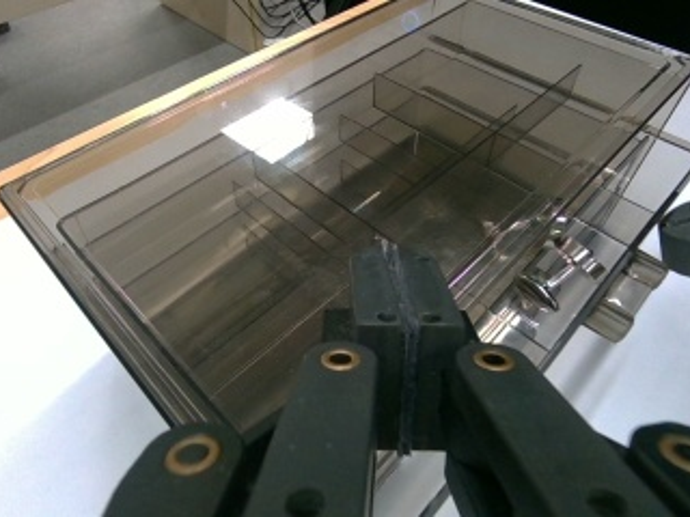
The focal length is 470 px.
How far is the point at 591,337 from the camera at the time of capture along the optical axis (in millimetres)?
228

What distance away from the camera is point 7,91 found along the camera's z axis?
141.6 cm

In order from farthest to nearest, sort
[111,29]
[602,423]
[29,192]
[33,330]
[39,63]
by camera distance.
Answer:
[111,29] > [39,63] > [33,330] > [602,423] > [29,192]

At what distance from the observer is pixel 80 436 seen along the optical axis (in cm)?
19.7

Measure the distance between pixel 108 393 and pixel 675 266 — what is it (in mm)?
235

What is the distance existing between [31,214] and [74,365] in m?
0.114

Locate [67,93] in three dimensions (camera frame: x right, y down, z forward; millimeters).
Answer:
(-842, -502, 1406)

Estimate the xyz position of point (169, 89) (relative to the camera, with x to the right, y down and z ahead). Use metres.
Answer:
(-0.536, -0.517, 1.419)

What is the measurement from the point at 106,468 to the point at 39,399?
0.049 meters

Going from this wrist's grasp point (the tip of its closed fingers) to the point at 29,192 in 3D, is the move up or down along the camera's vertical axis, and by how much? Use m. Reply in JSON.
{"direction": "up", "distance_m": 0.029}

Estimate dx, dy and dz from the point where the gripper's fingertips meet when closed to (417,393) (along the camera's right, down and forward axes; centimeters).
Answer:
(0.4, 1.6, -3.2)

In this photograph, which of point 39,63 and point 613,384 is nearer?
point 613,384

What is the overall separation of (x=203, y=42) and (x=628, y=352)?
1708 millimetres

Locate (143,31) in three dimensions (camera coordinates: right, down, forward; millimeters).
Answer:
(-715, -808, 1644)

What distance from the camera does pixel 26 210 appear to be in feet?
0.431

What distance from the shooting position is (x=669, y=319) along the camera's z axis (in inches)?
9.26

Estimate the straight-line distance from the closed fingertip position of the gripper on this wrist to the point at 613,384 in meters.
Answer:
0.160

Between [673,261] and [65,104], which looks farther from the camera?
[65,104]

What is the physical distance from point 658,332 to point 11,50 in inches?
78.61

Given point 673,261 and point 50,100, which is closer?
point 673,261

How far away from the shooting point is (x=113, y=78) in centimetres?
145.6

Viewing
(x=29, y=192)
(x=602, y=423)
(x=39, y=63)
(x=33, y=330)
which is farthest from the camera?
(x=39, y=63)

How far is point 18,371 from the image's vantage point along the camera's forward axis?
0.215 meters

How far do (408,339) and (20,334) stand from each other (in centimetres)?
22.7

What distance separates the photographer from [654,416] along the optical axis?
205 mm

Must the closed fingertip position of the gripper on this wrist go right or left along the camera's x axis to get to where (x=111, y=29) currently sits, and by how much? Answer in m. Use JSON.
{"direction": "left", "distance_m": 0.847}

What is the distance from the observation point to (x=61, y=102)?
1.380 metres
